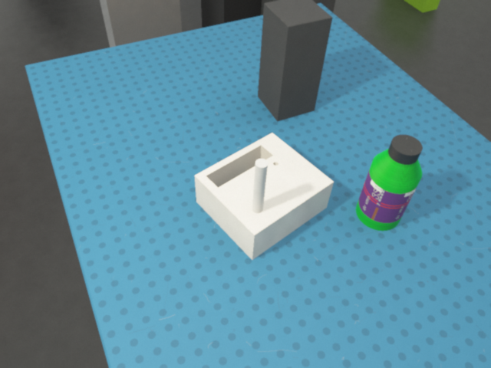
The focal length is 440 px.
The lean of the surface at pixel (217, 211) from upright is 0 degrees.
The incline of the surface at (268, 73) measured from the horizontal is 90 degrees.
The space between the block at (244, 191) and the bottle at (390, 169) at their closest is 3.4 centimeters.
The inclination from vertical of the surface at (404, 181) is 31 degrees.
